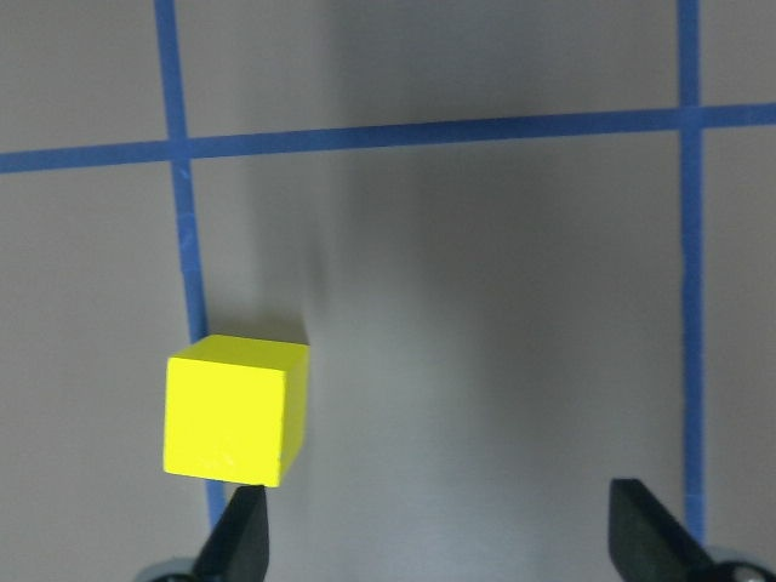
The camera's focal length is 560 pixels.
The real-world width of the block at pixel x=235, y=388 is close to 5.7 centimeters.
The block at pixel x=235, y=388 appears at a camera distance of 22.3 centimeters.
